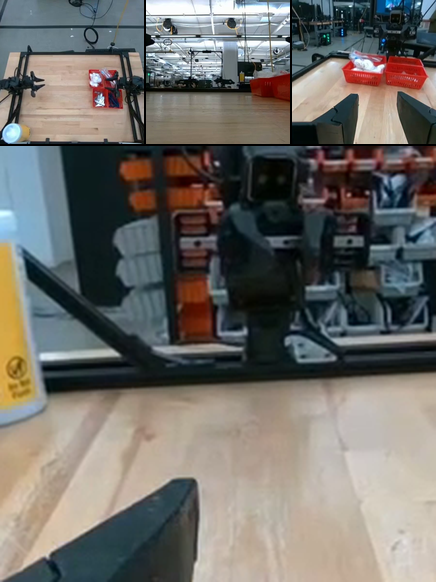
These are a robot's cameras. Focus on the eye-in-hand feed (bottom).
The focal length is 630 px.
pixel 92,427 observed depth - 0.577 m
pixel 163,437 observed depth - 0.548 m
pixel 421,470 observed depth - 0.457 m
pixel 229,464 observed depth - 0.493 m
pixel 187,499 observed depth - 0.096 m
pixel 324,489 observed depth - 0.445 m
